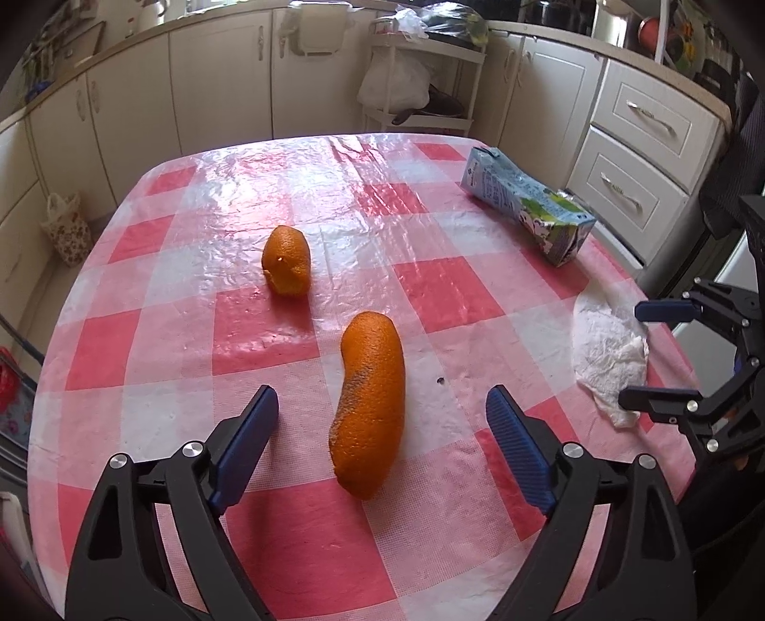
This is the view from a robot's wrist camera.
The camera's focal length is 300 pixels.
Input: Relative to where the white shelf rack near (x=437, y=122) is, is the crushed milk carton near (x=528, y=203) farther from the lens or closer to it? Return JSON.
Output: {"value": "closer"}
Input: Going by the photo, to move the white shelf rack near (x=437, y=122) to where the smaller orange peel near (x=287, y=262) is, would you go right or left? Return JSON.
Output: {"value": "left"}
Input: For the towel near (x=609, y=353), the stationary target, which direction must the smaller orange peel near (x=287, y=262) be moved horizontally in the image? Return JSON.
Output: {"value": "right"}
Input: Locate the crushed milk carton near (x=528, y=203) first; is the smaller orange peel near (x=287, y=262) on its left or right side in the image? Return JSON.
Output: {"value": "left"}
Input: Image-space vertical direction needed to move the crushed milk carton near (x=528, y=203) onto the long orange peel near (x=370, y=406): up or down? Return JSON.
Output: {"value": "down"}
